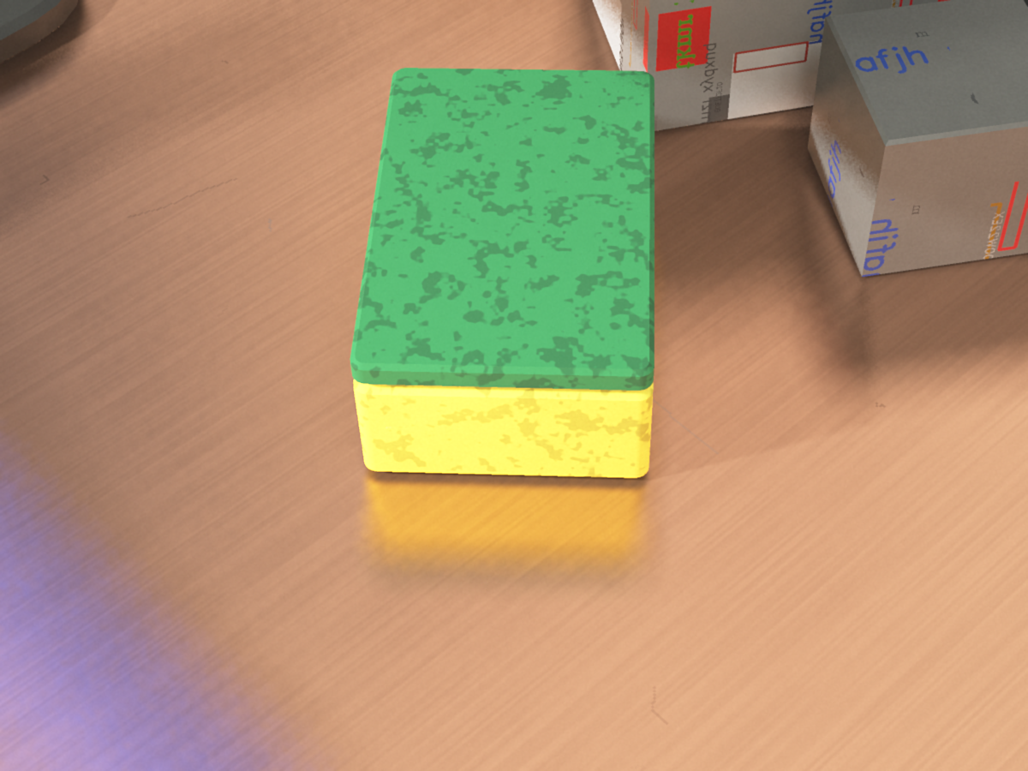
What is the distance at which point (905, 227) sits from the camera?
0.377 m

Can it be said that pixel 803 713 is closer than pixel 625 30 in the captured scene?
Yes

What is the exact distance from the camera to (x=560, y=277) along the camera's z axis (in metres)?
0.343

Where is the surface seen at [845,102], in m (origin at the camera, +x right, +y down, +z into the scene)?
(0.072, -0.061, 0.380)

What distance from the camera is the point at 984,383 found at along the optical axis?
0.367m

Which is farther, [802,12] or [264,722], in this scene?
[802,12]

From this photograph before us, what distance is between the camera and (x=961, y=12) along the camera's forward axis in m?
0.384

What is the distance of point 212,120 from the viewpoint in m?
0.427

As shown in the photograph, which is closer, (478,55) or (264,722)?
(264,722)

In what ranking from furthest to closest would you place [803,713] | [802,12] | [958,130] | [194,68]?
[194,68] → [802,12] → [958,130] → [803,713]

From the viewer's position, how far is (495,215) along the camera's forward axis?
355mm

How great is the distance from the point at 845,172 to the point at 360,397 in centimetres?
12.4

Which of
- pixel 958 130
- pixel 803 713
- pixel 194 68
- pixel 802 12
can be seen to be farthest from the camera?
pixel 194 68

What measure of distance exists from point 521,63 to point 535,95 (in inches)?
2.46

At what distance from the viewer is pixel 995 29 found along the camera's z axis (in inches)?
14.95

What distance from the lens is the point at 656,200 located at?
0.405 metres

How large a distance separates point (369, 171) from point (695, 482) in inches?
4.60

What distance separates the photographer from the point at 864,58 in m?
0.375

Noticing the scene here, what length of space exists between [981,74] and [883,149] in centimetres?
3.1

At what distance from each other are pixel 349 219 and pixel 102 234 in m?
0.056

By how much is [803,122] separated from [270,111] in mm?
129

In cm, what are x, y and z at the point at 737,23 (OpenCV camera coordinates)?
(5.1, -8.2, 40.0)

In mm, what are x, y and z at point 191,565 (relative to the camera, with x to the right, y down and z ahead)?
(-63, 35, 342)
